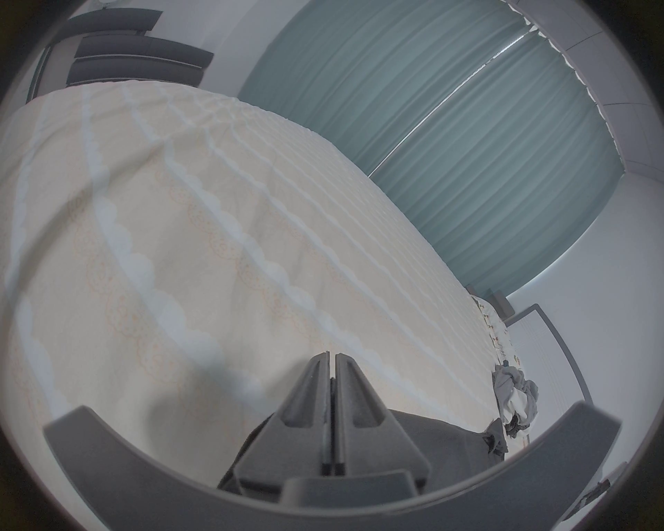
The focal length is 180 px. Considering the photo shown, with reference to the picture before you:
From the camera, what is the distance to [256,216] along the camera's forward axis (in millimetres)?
161

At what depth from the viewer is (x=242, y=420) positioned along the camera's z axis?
6.6 centimetres

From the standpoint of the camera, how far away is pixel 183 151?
0.449ft

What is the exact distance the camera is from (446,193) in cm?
118.2

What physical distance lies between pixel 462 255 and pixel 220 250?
5.711 ft

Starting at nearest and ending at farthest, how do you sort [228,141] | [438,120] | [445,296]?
1. [228,141]
2. [445,296]
3. [438,120]

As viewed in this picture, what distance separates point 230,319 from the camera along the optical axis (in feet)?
0.311

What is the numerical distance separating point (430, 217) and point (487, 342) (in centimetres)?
100.3

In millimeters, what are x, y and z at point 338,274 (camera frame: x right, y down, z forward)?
(7, 10, 195)

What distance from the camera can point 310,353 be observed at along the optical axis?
0.382 ft

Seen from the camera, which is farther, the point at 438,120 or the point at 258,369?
the point at 438,120

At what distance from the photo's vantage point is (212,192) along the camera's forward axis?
0.454 feet

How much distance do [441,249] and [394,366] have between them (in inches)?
60.31

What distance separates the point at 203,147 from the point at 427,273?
0.592 meters

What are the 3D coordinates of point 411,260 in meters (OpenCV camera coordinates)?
(0.210, -0.012, 0.450)

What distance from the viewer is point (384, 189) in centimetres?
133.3

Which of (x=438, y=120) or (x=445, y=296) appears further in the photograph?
(x=438, y=120)

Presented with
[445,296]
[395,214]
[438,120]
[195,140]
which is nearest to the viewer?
[195,140]

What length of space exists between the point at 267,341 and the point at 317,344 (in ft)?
0.126

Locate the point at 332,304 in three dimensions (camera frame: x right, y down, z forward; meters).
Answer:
(0.001, 0.035, 0.161)

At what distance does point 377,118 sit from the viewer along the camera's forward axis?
1.095 meters

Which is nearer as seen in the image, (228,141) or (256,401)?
(256,401)
